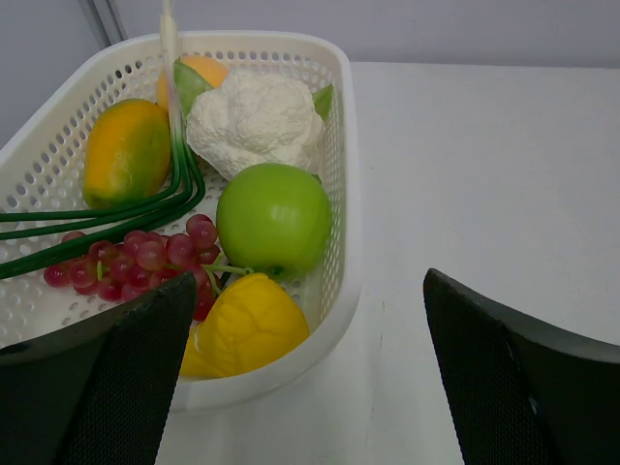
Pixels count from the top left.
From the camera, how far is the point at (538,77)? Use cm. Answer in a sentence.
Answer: The point at (538,77) has a depth from the camera of 47.6cm.
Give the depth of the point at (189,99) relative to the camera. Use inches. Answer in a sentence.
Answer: In camera coordinates, the point at (189,99) has a depth of 12.2in.
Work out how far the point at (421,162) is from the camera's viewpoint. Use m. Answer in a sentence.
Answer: In camera coordinates, the point at (421,162) has a depth of 0.366m.
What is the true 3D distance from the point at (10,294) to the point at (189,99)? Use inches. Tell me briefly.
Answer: Straight-line distance, the point at (10,294) to the point at (189,99): 7.5in.
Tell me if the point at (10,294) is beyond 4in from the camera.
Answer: yes
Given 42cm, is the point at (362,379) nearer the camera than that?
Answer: yes
